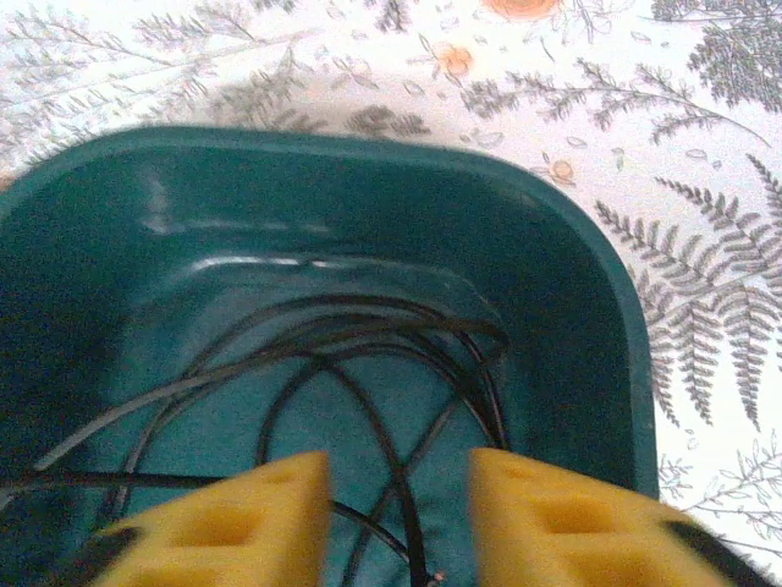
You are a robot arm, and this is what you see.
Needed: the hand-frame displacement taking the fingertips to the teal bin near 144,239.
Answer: left 7.7 cm, then up 2.5 cm, then forward 6.9 cm
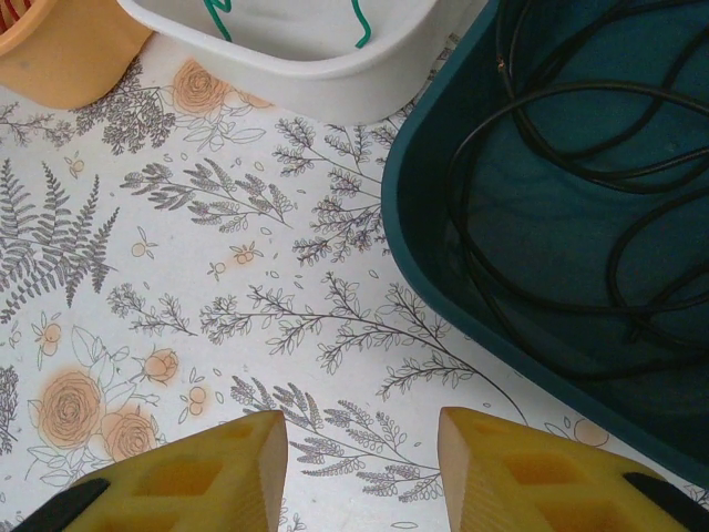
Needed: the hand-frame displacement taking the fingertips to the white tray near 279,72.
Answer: left 3.0 cm, then up 6.9 cm, then forward 10.8 cm
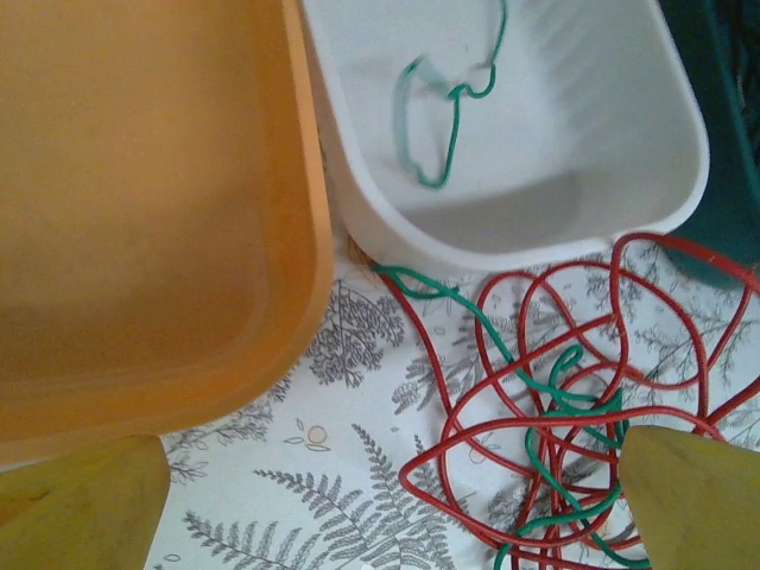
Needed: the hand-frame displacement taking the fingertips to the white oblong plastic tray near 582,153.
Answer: right 10.5 cm, then up 2.7 cm, then forward 18.7 cm
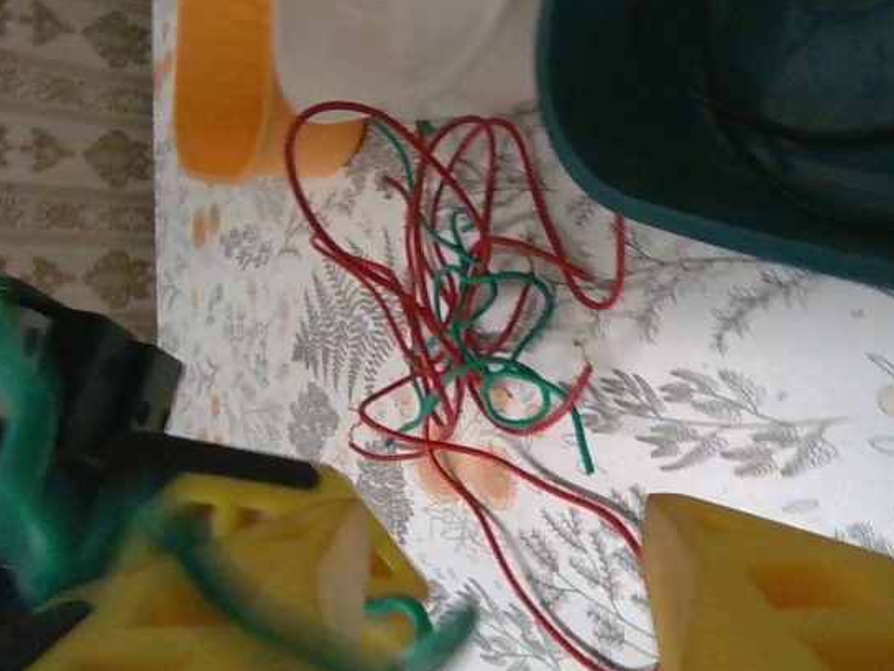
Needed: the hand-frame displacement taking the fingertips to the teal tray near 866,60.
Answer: right 10.2 cm, then up 5.3 cm, then forward 11.5 cm
